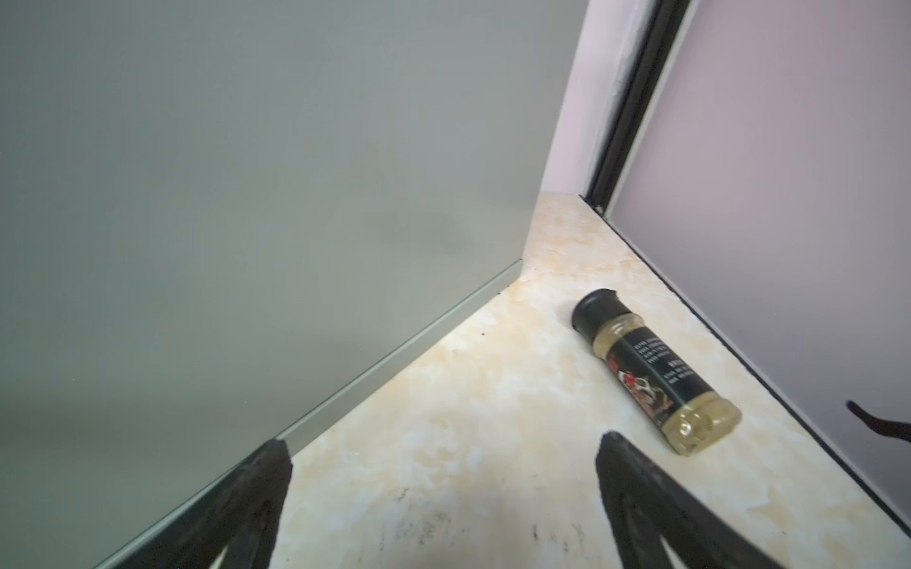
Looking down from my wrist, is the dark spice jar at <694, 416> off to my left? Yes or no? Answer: no
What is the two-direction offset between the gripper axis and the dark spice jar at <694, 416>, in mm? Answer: 143 to the right and 62 down
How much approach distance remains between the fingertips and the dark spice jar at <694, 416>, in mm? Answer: 62
